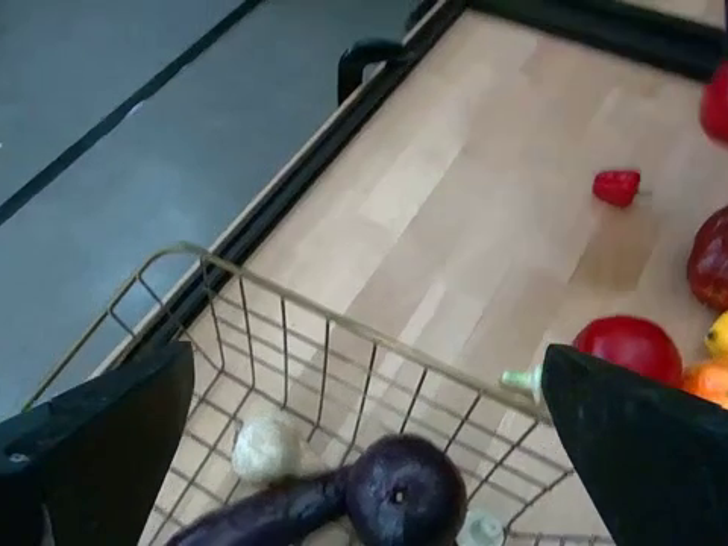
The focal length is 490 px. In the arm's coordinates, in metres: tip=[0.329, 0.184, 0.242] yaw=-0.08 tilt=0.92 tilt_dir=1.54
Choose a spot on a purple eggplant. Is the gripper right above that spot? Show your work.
Purple eggplant: pixel (355, 493)
Spot straight below the gripper: (371, 496)
Gap right in the picture ≈ -0.009 m
Gap up in the picture ≈ 0.003 m
Picture right, in the arm's axes = (cos(yaw), sin(yaw)) = (cos(-0.08), sin(-0.08)) = (0.997, -0.080)
Picture up, in the arm's axes = (-sin(yaw), cos(yaw)) = (0.080, 0.997)
Move = gap right * picture right + gap up * picture up = -0.009 * (0.997, -0.080) + 0.003 * (0.080, 0.997) = (-0.009, 0.004) m
Target = tip + move = (0.329, 0.184) + (-0.009, 0.004) = (0.320, 0.188) m
Length of the move = sqrt((-0.009)^2 + 0.004^2) = 0.010 m
Lined up (within 0.02 m)? 0.010 < 0.02, so yes
